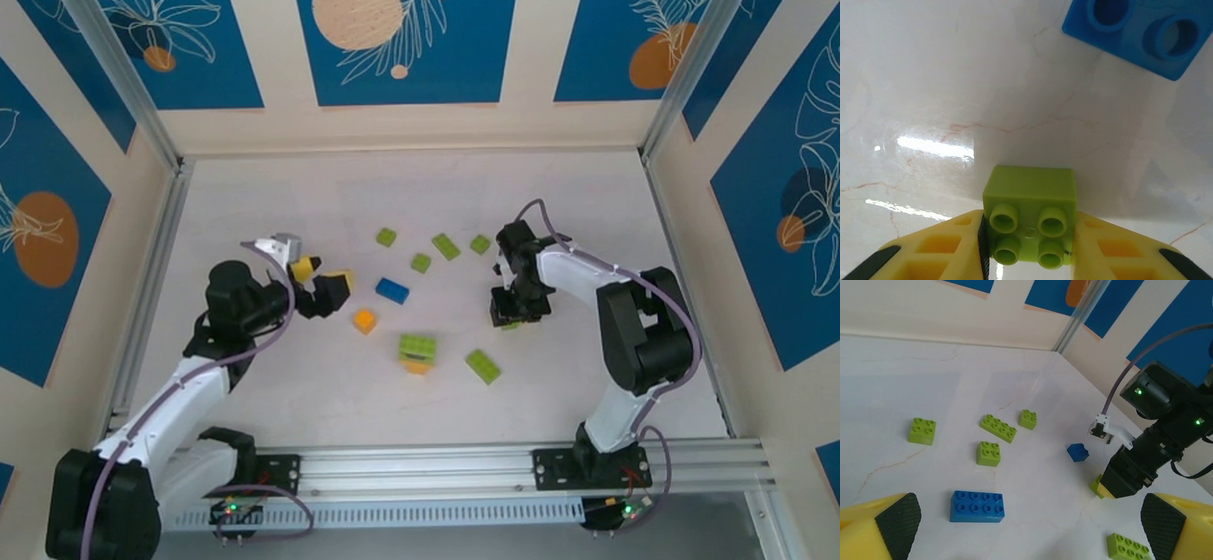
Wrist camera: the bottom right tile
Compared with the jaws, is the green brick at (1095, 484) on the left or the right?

Compared with the jaws, the green brick at (1095, 484) is off to the right.

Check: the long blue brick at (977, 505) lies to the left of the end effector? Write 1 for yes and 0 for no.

1

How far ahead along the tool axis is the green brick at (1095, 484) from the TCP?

Moving straight along its axis, the tool tip reaches the level of the green brick at (1095, 484) after 10.3 in.

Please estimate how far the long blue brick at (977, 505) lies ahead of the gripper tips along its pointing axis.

The approach depth from the fingertips to the long blue brick at (977, 505) is about 5.3 in.

